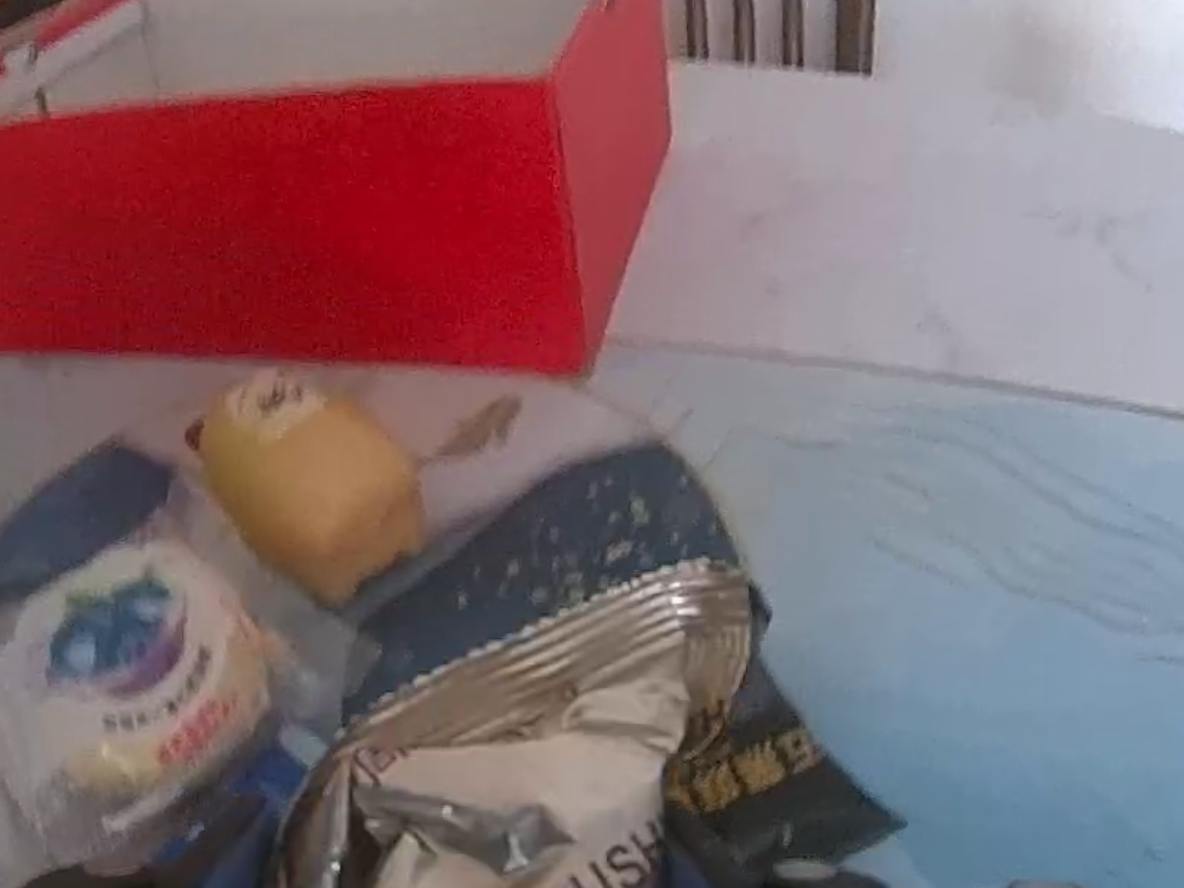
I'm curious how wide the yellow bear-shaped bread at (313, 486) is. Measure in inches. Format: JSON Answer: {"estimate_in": 1.9}
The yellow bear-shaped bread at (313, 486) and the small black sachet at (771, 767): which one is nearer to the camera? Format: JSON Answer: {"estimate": "small black sachet"}
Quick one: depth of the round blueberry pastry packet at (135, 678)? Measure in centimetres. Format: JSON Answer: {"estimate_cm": 23.9}
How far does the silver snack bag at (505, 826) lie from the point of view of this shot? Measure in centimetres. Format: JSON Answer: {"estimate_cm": 12.7}
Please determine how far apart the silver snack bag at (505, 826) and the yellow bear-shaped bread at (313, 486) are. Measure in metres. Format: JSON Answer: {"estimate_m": 0.169}
